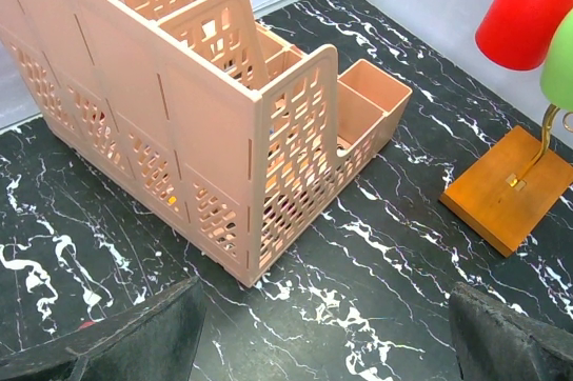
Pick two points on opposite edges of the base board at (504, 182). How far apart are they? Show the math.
Actual span ~ 11.7 cm
Opposite edges: (479, 160), (544, 216)
Apparent span = sqrt((544 - 479)**2 + (216 - 160)**2) = 86 px
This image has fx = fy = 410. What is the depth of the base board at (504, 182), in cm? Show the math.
Depth = focal length * actual span / apparent span = 410 * 11.7 / 86 = 55.8 cm
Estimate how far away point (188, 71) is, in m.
0.243
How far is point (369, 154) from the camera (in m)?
0.551
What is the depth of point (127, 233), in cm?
46.2
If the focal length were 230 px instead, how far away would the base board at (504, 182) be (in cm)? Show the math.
Depth = focal length * actual span / apparent span = 230 * 11.7 / 86 = 31.3 cm
